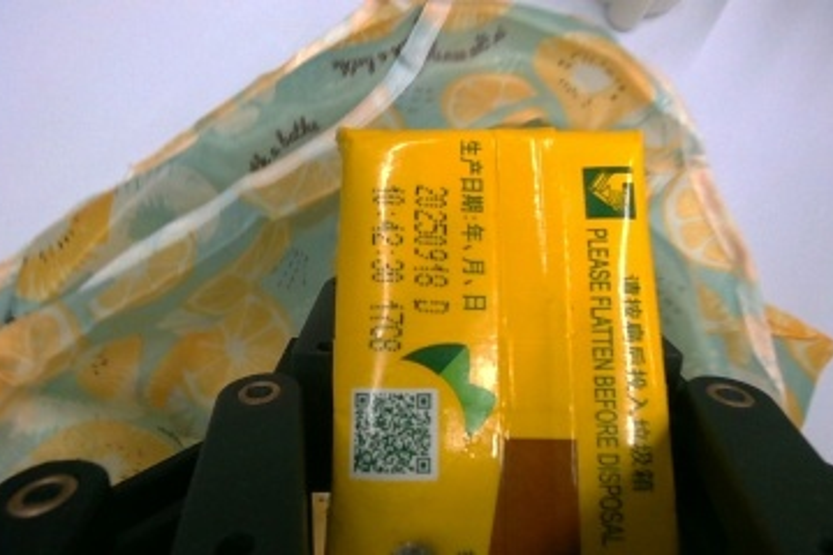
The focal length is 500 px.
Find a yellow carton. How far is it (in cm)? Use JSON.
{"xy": [503, 447], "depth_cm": 6.7}
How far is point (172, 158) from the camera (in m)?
0.149
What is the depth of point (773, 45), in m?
0.237
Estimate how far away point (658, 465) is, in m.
0.068
